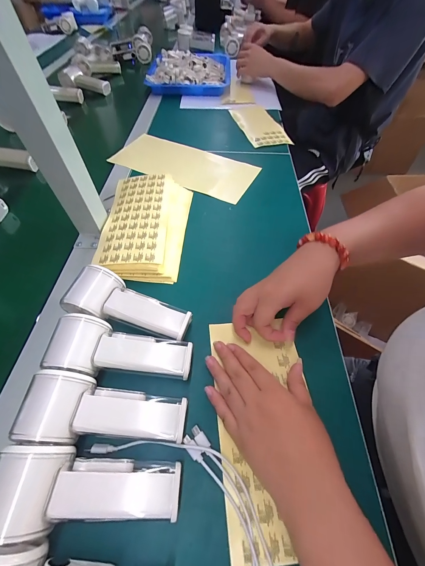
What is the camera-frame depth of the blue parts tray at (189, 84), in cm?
81.2
